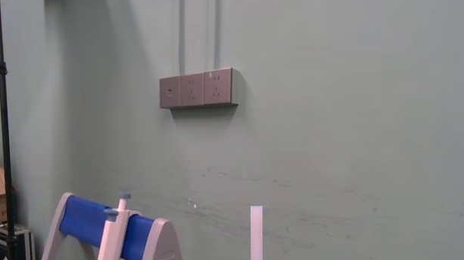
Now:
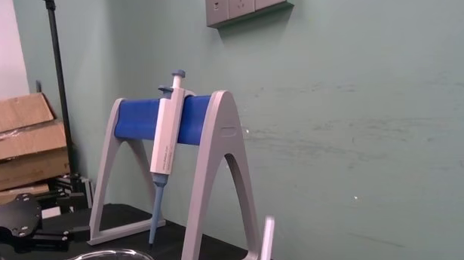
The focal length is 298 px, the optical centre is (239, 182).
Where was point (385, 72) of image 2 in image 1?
[313, 175]
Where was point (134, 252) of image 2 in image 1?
out of view
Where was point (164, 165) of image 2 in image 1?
out of view
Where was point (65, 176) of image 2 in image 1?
[1, 225]
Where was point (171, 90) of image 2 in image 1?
[116, 214]
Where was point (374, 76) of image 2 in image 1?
[304, 177]
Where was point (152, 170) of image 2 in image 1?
out of view
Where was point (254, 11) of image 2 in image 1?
[203, 104]
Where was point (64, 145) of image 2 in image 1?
[3, 192]
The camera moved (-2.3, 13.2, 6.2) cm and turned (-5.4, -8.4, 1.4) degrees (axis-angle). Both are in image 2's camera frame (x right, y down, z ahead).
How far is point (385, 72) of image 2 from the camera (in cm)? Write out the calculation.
Same point in image 1: (313, 175)
Lens distortion: small
Without the rotation = (313, 175) rotated by (5.4, 8.4, -1.4) degrees = (362, 143)
Parallax in y = 143 - 72 = 71 px
Pixels from centre = 143 - 182 = -39 px
Depth = (focal length × move down - pixels from centre × move ahead) / parallax = (298 × 13.2 - (-39) × 6.2) / 71 = (3933.6 - (-241.8)) / 71 = 4175.4 / 71 = 58.8 cm
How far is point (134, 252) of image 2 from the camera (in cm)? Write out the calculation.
Same point in image 1: out of view, so can't triangulate
Depth by eye ≈ 27.5 cm
